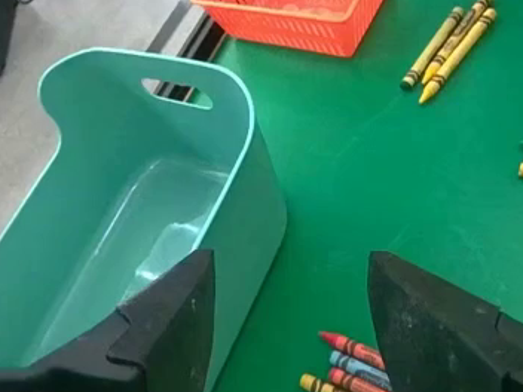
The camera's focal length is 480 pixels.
how far r the fingers from the teal bin located at (119, 229) -> 12.2 inches.
